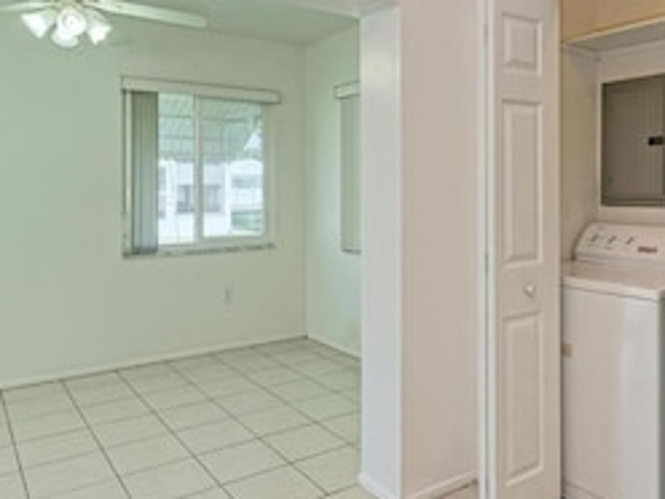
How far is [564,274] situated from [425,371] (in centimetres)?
72

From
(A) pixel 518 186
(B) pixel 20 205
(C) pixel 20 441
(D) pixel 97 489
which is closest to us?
(A) pixel 518 186

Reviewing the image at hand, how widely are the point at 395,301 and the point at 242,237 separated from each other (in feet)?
9.37

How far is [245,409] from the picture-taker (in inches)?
153

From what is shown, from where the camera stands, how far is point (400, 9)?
244 cm

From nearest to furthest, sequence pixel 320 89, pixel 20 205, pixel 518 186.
pixel 518 186, pixel 20 205, pixel 320 89

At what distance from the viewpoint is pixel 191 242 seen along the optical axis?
16.5 ft

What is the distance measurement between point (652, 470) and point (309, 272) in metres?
3.53

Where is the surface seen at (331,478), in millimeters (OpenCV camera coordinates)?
(18, 1016, 2960)

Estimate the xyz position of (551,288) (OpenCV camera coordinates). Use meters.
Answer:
(0.90, 0.14, 2.46)

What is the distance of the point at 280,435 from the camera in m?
3.47

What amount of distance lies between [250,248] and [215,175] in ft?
2.19

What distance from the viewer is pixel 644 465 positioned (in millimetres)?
2290

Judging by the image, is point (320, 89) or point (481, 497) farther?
point (320, 89)

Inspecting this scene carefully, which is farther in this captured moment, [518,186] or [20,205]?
[20,205]

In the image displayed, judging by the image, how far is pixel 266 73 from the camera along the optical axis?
16.7 feet

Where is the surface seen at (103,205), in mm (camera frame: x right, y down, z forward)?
(-1627, -365, 4574)

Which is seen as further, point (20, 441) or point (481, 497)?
point (20, 441)

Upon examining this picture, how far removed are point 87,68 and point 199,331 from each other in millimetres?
2142

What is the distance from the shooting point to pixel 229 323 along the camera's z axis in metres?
5.16

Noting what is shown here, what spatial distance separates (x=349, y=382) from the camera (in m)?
4.35

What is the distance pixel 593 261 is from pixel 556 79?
959mm

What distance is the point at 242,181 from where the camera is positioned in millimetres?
5255
